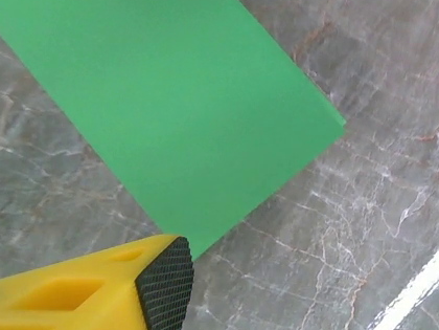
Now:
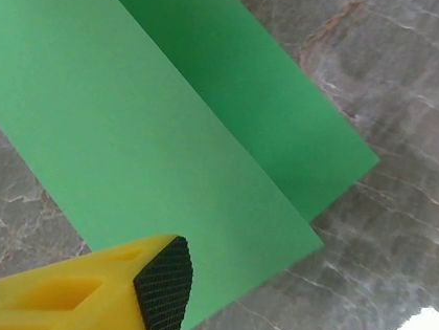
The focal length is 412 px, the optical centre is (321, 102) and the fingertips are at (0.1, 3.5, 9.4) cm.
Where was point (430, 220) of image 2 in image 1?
[378, 160]
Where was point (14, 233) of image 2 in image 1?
[55, 180]
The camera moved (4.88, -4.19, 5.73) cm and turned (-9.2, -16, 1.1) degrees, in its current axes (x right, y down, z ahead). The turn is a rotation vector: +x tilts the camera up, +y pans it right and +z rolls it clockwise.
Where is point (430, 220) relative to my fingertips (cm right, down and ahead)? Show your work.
In image 1: (378, 160)
Lens distortion: small
Without the rotation = (378, 160) rotated by (9.2, 16, -1.1) degrees = (503, 93)
Disparity in y = 93 - 220 = -127 px
Pixels from centre = 93 - 102 = -9 px
Depth = (focal length · move down - pixels from centre · move ahead) / disparity = (412 · (-4.19) - (-9) · 5.73) / (-127) = (-1726.28 - (-51.57)) / (-127) = -1674.71 / (-127) = 13.2 cm
Right of the camera = (x - centre x) · depth / focal length = (430 - 321) · 13.2 / 412 = 3.5 cm
Down from the camera = (y - centre y) · depth / focal length = (220 - 102) · 13.2 / 412 = 3.8 cm
Offset = (right, down, depth) - fingertips = (3.5, 3.8, 13.2) - (0.1, 3.5, 9.4) = (3.4, 0.3, 3.8) cm
Would closing now pinch that exact spot? no
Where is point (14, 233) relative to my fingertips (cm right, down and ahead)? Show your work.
In image 1: (55, 180)
Lens distortion: small
Without the rotation = (55, 180) rotated by (9.2, 16, -1.1) degrees = (200, 111)
Disparity in x = 200 - 14 = 186 px
Pixels from centre = 200 - 321 = -121 px
Depth = (focal length · move right - pixels from centre · move ahead) / disparity = (412 · 4.88 - (-121) · 5.73) / 186 = (2010.56 - (-693.33)) / 186 = 2703.89 / 186 = 14.5 cm
Right of the camera = (x - centre x) · depth / focal length = (14 - 321) · 14.5 / 412 = -10.8 cm
Down from the camera = (y - centre y) · depth / focal length = (233 - 102) · 14.5 / 412 = 4.6 cm
Offset = (right, down, depth) - fingertips = (-10.8, 4.6, 14.5) - (0.1, 3.5, 9.4) = (-10.9, 1.1, 5.1) cm
Would closing now pinch that exact spot? no
